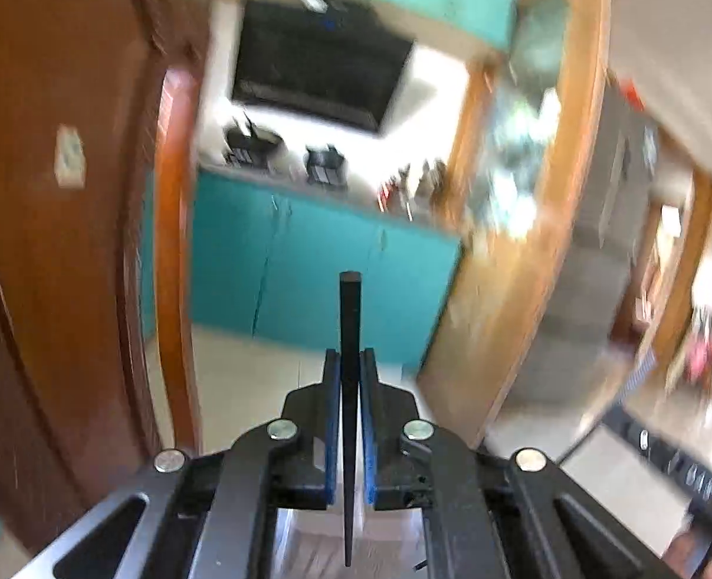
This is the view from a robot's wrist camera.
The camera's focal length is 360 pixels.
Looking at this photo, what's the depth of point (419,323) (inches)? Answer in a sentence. The range from the camera to point (419,323) is 67.8 inches.
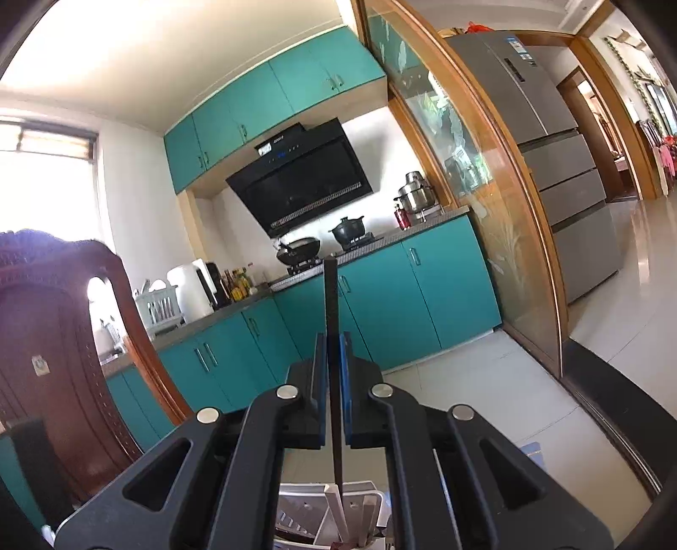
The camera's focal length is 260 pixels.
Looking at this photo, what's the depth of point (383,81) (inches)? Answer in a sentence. The range from the camera to point (383,81) is 56.1 inches.
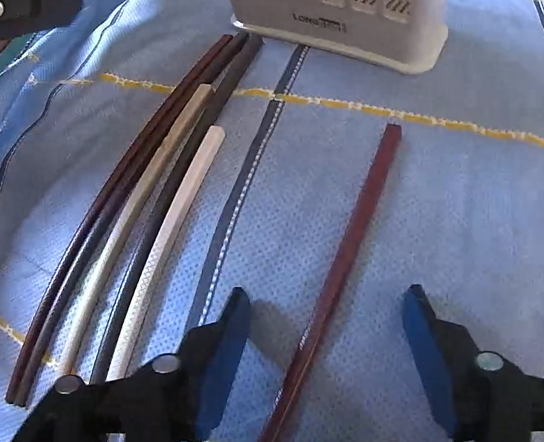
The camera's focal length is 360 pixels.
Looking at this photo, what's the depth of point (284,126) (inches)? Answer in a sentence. The range from the camera to point (284,126) is 6.3 inches.
